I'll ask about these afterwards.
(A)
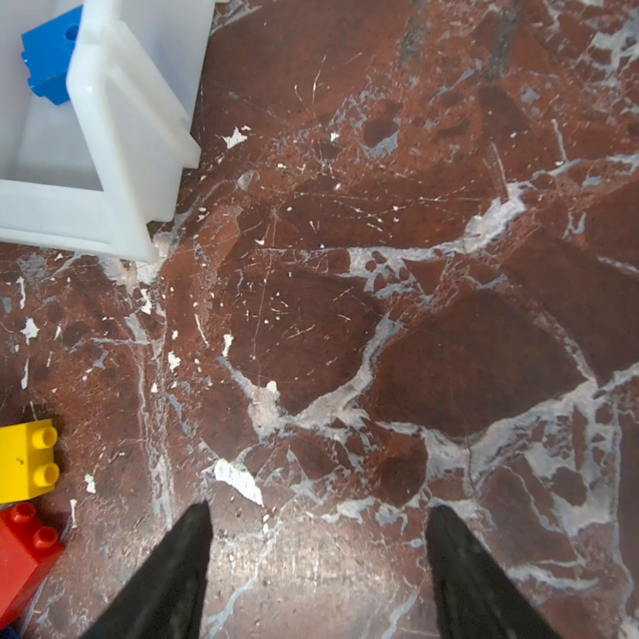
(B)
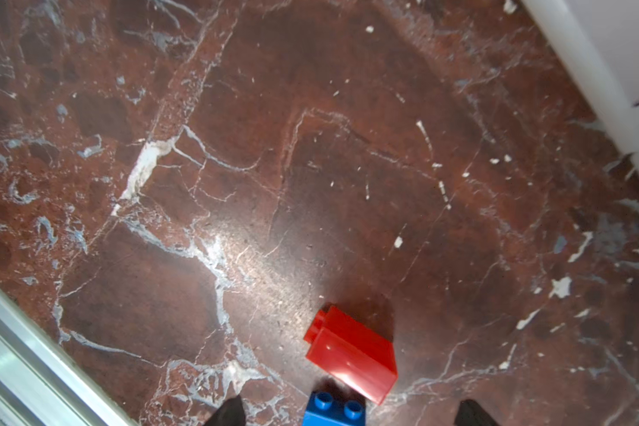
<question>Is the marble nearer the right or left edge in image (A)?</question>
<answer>Right.</answer>
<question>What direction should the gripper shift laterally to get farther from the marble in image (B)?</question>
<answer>Right.</answer>
